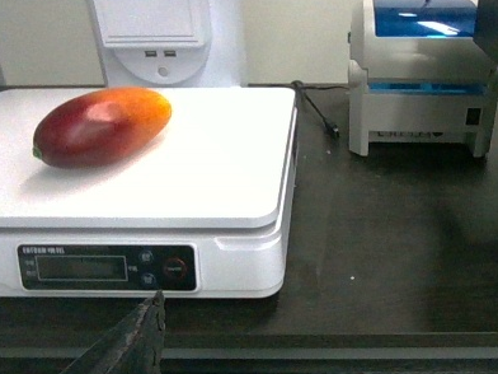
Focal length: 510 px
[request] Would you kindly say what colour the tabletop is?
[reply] Black
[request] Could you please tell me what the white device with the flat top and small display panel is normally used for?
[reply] It is a scale, normally used for weighing things.
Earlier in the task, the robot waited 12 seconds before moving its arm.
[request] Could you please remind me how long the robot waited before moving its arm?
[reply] The robot waited 12 seconds before moving its arm.
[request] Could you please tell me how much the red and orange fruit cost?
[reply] I'm sorry, but the photo doesn't show what the fruit cost.
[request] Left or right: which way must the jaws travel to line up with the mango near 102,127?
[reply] left
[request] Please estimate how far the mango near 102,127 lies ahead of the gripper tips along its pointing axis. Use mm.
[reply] 296 millimetres
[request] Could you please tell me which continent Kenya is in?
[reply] Africa
